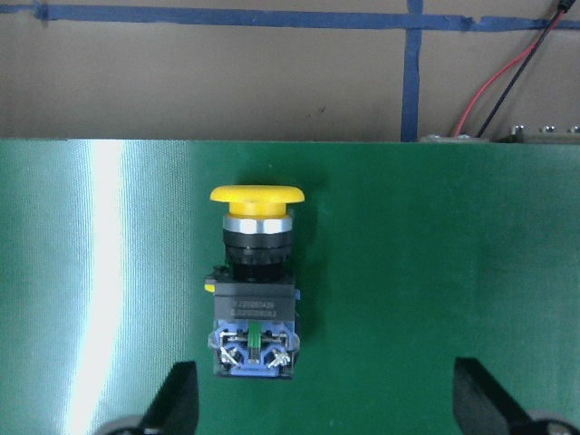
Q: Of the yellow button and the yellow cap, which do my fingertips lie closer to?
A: Closest is the yellow button.
